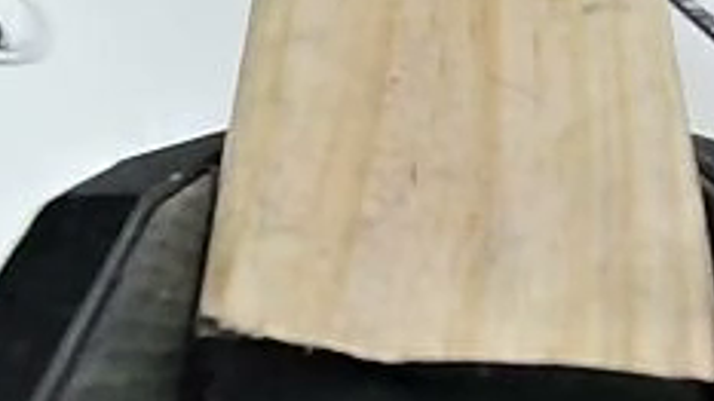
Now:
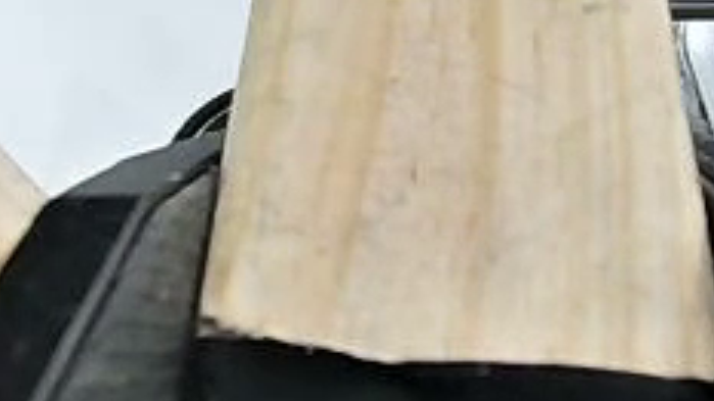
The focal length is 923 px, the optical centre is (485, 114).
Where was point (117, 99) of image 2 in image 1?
hidden
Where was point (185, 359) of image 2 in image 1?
on the gripper
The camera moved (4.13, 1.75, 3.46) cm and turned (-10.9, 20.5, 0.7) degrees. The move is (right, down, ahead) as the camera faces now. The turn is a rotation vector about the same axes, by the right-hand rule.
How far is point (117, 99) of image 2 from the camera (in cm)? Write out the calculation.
Same point in image 1: hidden, so can't triangulate
Depth ≈ 40.7 cm
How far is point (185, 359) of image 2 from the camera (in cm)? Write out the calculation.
Same point in image 1: it moves with the camera, so can't triangulate
Depth ≈ 7.2 cm
